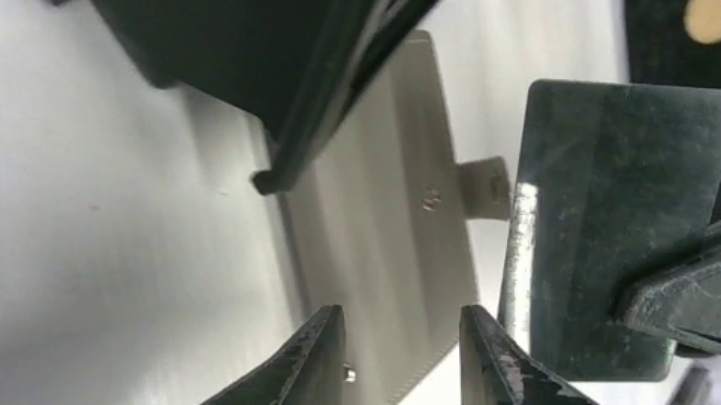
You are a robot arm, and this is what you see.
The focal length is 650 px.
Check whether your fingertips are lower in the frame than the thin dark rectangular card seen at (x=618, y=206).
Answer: Yes.
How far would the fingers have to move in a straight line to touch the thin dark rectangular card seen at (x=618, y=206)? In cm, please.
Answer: I'd put it at 6.3 centimeters.
